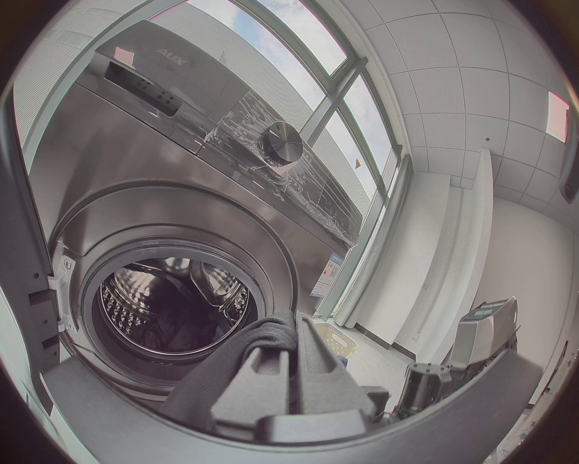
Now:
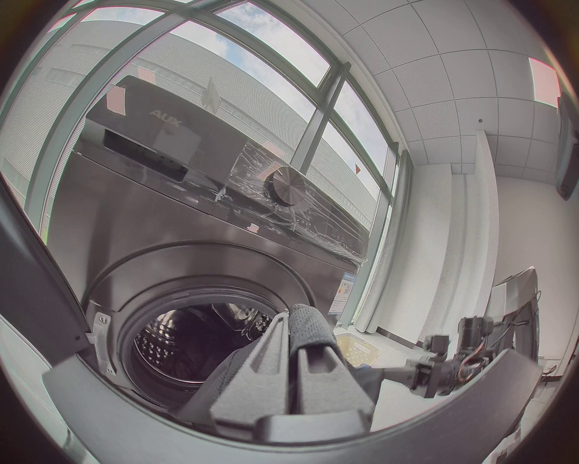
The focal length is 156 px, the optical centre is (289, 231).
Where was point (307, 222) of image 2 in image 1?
[299, 186]
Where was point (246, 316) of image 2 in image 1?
[225, 292]
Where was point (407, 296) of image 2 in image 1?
[389, 297]
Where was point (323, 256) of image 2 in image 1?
[312, 229]
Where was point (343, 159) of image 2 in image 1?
[345, 152]
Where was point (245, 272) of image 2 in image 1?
[226, 228]
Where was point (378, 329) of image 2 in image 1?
[356, 325]
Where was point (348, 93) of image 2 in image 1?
[360, 88]
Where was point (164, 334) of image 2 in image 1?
[139, 302]
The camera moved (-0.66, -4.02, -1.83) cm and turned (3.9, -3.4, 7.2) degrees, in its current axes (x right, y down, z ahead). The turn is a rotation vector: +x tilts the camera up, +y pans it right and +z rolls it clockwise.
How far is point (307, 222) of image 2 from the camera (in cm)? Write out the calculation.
In image 1: (299, 186)
Lens distortion: small
With the camera's turn undone = (299, 186) rotated by (-3.9, 3.4, -7.2) degrees = (303, 196)
Parallax in y = 196 - 222 = -26 px
Pixels from centre = 196 - 231 = -35 px
Depth = (focal length * move down - pixels from centre * move ahead) / parallax = (156 * (-4.02) - (-35) * (-1.83)) / (-26) = (-627.12 - 64.05) / (-26) = -691.17 / (-26) = 26.6 cm
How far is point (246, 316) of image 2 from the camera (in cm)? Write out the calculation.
In image 1: (225, 292)
Lens distortion: too large to triangulate
Depth ~ 57.2 cm
